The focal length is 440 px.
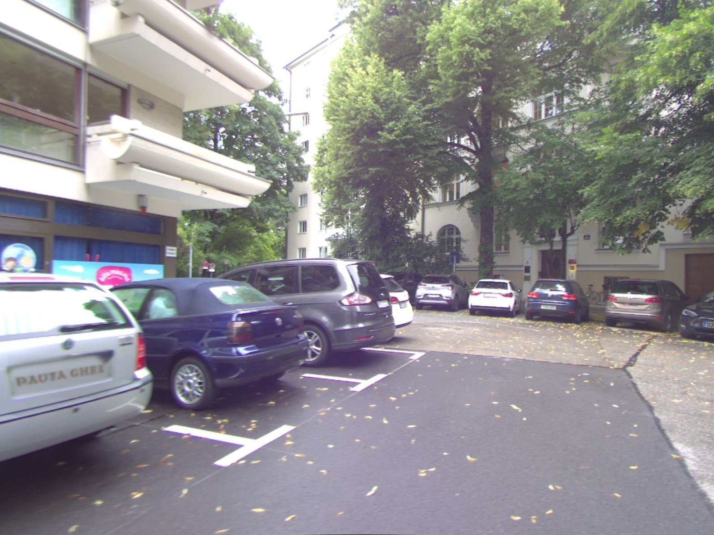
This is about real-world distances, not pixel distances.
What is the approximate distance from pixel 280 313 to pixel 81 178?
6.28 m

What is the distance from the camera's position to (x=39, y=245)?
8.63 meters

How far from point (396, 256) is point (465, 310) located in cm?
846

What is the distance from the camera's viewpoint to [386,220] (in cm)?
2725

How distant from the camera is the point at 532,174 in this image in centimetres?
1618

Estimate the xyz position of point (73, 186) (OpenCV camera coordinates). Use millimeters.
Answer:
(-5728, -1585, 8957)

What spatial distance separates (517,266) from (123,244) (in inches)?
910

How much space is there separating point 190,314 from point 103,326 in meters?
1.62

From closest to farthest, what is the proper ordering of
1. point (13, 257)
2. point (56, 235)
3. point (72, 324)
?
point (72, 324) < point (13, 257) < point (56, 235)

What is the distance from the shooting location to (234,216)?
1787 inches

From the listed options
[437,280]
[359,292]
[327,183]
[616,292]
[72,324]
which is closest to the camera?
[72,324]

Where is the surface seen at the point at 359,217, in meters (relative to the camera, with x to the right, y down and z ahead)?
(0.12, -2.81, 25.76)

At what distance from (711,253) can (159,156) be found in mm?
22859

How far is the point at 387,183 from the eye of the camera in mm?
22635

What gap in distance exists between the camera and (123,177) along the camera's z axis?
8638 millimetres

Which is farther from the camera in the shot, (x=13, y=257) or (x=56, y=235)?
(x=56, y=235)

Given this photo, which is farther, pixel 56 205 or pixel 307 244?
pixel 307 244

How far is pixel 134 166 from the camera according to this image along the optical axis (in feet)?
28.1

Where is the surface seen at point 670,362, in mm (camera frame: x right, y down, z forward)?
(5398, 1581, 7512)

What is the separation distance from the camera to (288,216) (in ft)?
160

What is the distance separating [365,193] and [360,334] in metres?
17.7

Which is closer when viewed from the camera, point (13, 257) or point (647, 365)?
point (647, 365)

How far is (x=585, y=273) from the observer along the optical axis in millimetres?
24057
